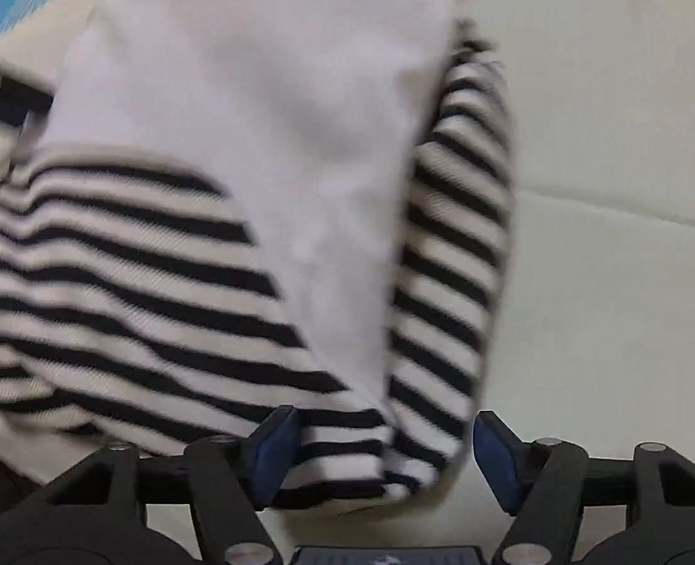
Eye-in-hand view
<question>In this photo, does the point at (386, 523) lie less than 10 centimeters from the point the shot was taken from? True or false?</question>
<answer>false</answer>
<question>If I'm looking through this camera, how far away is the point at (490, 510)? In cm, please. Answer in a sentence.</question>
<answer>Relative to the camera, the point at (490, 510) sits at a depth of 16.8 centimeters.</answer>
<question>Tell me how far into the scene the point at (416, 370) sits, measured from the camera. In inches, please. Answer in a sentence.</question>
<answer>Relative to the camera, the point at (416, 370) sits at a depth of 7.1 inches.</answer>
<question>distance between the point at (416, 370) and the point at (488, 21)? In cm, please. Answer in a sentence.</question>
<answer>The actual distance between the point at (416, 370) and the point at (488, 21) is close to 22.6 centimeters.</answer>
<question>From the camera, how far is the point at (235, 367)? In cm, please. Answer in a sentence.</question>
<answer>Looking through the camera, the point at (235, 367) is about 16.5 centimeters away.</answer>
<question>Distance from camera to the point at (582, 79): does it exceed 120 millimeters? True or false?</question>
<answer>true</answer>
